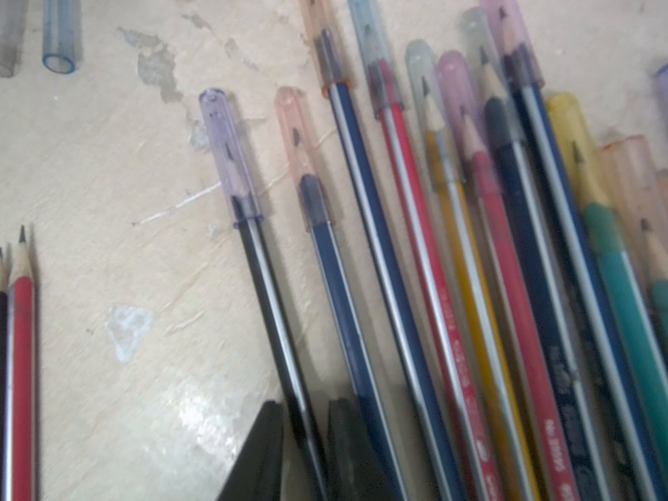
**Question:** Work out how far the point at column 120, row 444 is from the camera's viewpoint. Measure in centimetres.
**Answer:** 10.2 centimetres, roughly.

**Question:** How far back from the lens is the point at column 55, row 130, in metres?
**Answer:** Depth: 0.120 metres.

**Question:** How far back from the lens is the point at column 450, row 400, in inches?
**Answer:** It's roughly 3.9 inches from the lens.

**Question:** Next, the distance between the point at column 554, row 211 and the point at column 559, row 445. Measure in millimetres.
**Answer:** About 59 millimetres apart.

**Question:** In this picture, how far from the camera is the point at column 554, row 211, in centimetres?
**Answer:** About 10.4 centimetres.

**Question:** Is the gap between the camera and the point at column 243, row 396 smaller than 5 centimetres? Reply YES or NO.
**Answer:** NO

